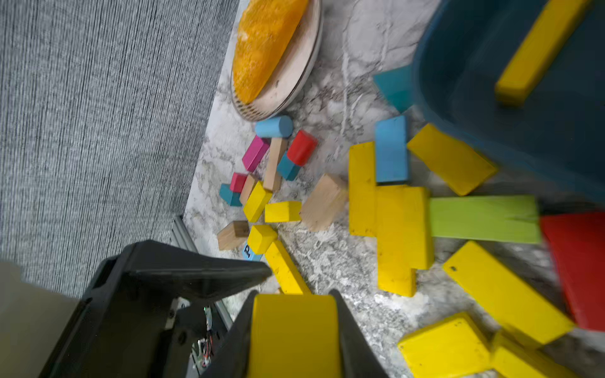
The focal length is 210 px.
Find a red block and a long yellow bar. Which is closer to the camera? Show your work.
Red block: pixel (303, 146), depth ≈ 27.4 cm
Long yellow bar: pixel (532, 51), depth ≈ 13.2 cm
Compare the depths: 13.2 < 27.4
Closer to the camera: long yellow bar
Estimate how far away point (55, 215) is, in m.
0.47
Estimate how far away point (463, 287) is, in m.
0.16
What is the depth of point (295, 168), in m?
0.30
